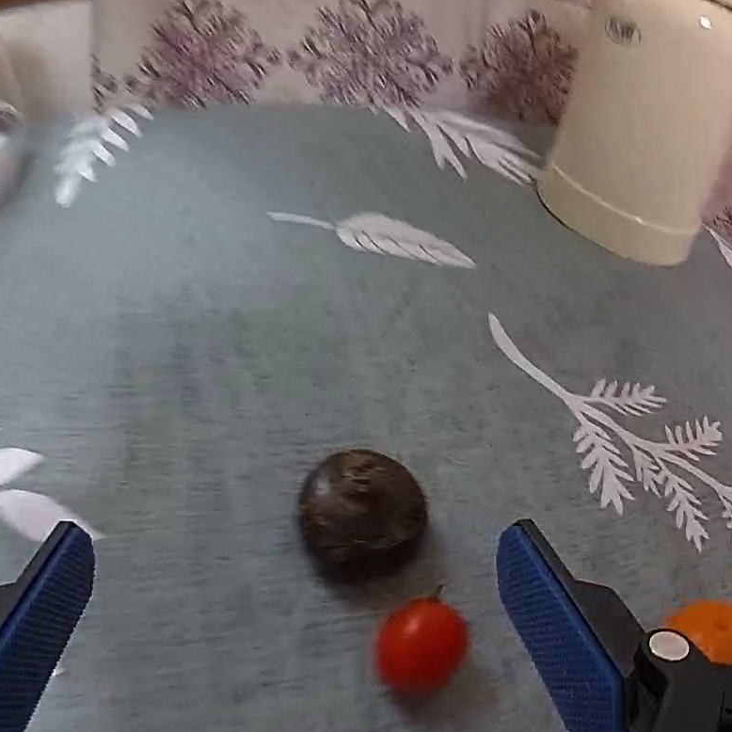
Could you say which is larger in real life, the dark brown round fruit located at (361, 512) or the red tomato located at (424, 639)?
[A] the dark brown round fruit
[B] the red tomato
[A] the dark brown round fruit
If the robot picked up the red tomato located at (424, 639), which way would it have to carry it in the image to reach the dark brown round fruit located at (361, 512), down or up?
[A] up
[B] down
[A] up
